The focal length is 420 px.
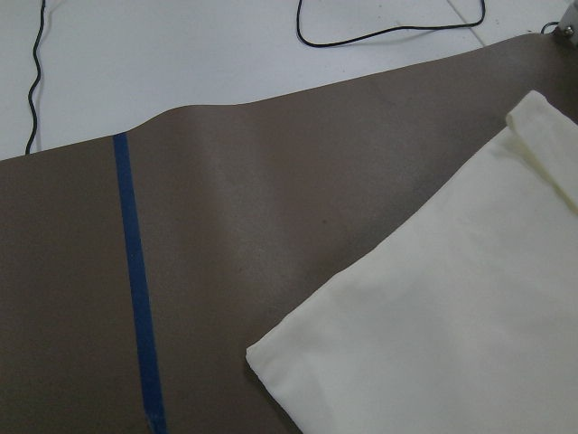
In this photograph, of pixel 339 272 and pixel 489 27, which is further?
pixel 489 27

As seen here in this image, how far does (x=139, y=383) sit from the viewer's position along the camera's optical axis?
22.6 cm

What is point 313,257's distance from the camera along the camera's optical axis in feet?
0.854

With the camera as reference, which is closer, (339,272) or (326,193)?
(339,272)

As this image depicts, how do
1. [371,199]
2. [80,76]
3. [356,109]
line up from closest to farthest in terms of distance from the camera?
[371,199] → [356,109] → [80,76]

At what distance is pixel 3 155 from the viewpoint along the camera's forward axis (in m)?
0.443

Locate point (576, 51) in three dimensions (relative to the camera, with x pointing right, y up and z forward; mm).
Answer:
(234, 136, 340)

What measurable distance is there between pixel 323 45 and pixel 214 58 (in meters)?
0.134

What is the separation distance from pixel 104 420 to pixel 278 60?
16.61 inches

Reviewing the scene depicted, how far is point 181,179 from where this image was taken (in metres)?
0.291

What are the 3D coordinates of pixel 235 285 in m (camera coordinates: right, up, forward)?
(-0.033, -0.039, 0.252)

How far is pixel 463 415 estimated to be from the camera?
214 mm

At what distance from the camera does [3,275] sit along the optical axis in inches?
10.22

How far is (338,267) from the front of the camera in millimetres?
257

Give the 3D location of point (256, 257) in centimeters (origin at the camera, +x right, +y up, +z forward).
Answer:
(-2.1, -2.3, 26.1)

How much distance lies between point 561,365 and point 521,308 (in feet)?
0.112

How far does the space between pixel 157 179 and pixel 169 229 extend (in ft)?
0.136

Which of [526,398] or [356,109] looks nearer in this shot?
[526,398]

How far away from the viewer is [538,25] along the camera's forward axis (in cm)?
52.4

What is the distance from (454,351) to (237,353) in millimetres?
119

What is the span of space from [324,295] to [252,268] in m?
0.047

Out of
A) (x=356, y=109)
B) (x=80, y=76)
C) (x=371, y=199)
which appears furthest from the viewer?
(x=80, y=76)

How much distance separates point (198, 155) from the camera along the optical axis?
0.987 ft
